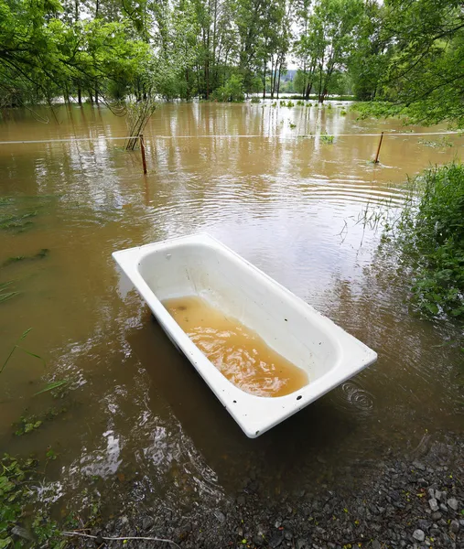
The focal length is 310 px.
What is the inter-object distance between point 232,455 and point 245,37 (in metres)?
35.9

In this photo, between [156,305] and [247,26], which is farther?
[247,26]

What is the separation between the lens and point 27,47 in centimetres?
518

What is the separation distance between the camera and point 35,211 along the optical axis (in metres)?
4.73

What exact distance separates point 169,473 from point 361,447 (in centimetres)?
105

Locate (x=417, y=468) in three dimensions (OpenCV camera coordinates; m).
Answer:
(0.96, 1.00, 1.63)

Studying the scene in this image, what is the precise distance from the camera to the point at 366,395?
2.06 metres

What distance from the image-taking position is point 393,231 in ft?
14.3

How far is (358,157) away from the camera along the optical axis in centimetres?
819

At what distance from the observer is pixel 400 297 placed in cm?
302

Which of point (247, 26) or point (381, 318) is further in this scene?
point (247, 26)

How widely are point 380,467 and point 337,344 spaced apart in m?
0.66

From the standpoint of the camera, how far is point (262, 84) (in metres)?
32.3

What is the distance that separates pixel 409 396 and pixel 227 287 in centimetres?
154

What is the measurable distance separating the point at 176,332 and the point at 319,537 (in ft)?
3.85

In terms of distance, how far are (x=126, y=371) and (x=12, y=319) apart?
4.07 ft

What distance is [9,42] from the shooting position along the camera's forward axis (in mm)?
4961

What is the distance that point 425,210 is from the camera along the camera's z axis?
4.09 metres

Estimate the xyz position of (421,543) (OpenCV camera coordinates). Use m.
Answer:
(0.79, 1.12, 1.31)

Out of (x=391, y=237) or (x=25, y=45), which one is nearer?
(x=391, y=237)

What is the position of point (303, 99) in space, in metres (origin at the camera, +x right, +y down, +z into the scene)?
(7.03, -17.26, 30.97)

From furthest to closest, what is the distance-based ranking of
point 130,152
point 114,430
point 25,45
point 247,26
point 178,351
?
point 247,26
point 130,152
point 25,45
point 178,351
point 114,430

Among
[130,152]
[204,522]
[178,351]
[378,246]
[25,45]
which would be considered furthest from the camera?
[130,152]
